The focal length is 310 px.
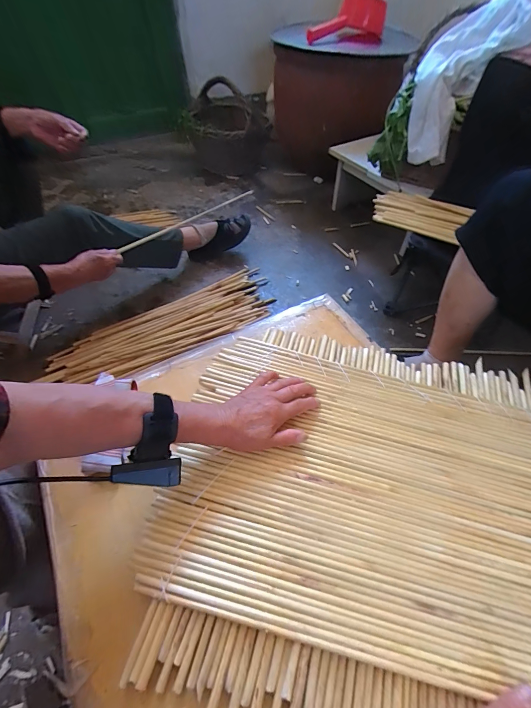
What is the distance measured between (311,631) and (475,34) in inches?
44.10

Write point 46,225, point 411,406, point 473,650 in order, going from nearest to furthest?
point 473,650 → point 411,406 → point 46,225

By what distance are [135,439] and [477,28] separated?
1046 mm

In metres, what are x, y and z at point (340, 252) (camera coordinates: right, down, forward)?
(0.264, -0.350, 1.049)

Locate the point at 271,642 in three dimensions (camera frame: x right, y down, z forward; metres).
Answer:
(0.008, 0.297, 0.317)

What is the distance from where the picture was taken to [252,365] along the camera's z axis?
1.662 ft

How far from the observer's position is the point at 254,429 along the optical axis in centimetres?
39.6

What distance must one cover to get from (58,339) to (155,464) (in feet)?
2.377

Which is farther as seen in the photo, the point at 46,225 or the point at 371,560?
the point at 46,225

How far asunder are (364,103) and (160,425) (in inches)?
55.13

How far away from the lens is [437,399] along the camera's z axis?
0.454 metres

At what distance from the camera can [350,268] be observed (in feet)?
3.322

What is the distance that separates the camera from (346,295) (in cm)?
95.0

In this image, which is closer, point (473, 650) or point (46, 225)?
point (473, 650)

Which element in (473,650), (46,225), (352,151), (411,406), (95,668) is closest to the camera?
(473,650)

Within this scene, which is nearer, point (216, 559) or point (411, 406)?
point (216, 559)

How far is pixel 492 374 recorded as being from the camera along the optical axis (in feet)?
1.584

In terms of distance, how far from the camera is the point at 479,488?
0.381 metres

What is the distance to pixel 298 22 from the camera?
1.034 meters

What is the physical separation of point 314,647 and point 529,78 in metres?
1.007

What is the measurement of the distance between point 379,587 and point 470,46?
1.051 metres

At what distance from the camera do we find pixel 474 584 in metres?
0.325

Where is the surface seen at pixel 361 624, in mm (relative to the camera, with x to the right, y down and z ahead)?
(101, 282, 313)
